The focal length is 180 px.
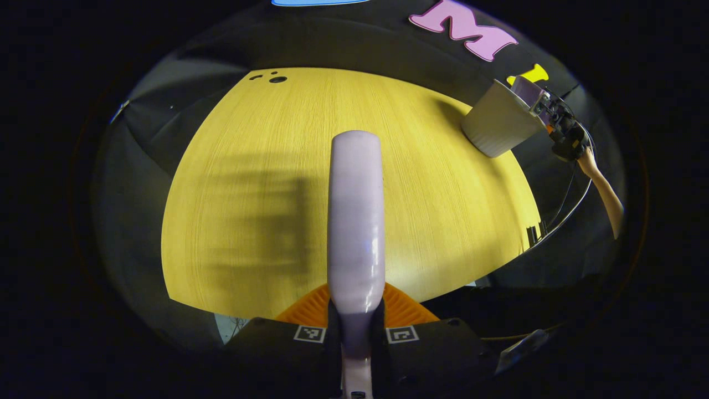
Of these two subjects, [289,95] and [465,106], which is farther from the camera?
[465,106]

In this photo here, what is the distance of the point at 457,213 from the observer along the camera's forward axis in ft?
1.039

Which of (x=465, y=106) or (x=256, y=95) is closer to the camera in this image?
(x=256, y=95)

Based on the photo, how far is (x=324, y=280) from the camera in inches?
8.68

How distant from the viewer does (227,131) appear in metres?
0.264

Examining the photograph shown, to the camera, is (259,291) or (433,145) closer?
(259,291)

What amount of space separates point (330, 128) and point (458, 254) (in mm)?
370

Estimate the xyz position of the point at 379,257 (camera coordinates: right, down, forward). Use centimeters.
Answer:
(1.6, 3.9, 10.7)

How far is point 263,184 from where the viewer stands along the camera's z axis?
248 mm

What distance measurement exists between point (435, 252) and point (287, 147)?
0.332m

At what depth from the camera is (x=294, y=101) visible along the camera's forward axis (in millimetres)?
327

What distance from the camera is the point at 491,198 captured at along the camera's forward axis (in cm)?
36.8

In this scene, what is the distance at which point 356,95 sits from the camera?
14.92 inches

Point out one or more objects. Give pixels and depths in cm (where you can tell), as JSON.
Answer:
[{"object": "yellow wood-grain desk", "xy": [260, 166], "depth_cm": 25.7}, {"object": "small broom", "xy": [355, 216], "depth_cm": 11.2}, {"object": "white garbage bin", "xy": [497, 124]}]

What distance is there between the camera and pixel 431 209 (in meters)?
0.303

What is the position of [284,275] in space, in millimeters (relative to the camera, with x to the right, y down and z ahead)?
(-94, 112, 210)

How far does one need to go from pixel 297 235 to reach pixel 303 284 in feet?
0.260

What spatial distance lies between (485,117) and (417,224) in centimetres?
43.0
